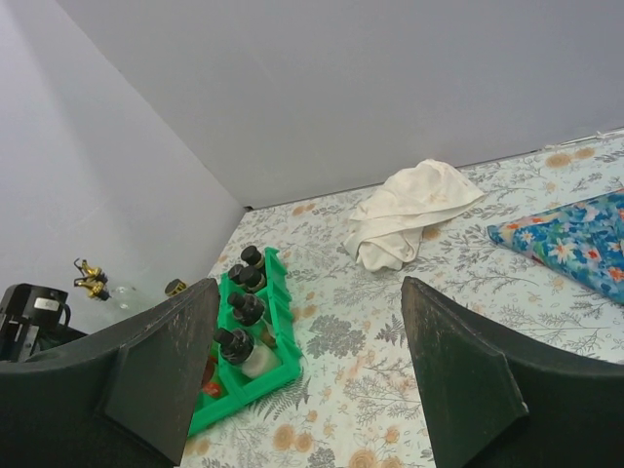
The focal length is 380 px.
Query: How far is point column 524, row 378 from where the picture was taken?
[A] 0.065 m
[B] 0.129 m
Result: [A] 0.065 m
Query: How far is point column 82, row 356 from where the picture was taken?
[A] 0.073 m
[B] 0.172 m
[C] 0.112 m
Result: [A] 0.073 m
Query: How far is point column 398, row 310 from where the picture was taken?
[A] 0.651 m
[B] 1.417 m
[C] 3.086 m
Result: [A] 0.651 m
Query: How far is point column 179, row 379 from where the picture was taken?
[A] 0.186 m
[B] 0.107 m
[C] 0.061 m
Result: [B] 0.107 m
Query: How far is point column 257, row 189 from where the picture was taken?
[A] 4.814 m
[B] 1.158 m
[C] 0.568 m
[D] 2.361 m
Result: [B] 1.158 m
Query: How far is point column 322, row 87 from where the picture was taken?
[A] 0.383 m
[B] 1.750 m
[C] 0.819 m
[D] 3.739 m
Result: [C] 0.819 m
